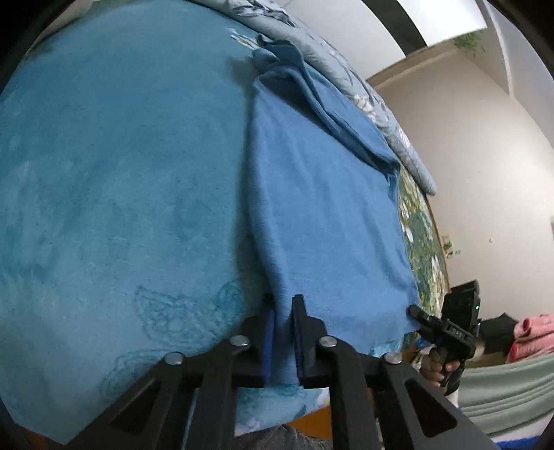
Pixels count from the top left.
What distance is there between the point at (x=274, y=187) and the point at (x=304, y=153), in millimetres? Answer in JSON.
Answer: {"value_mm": 73}
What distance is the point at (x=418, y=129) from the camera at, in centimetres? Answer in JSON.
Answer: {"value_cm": 201.9}
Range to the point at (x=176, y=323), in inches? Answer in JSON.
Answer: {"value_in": 3.6}
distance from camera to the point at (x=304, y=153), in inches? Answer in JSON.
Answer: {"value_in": 8.0}
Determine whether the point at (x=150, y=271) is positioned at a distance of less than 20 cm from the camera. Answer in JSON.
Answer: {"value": true}
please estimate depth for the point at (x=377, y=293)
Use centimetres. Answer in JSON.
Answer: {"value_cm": 22.0}
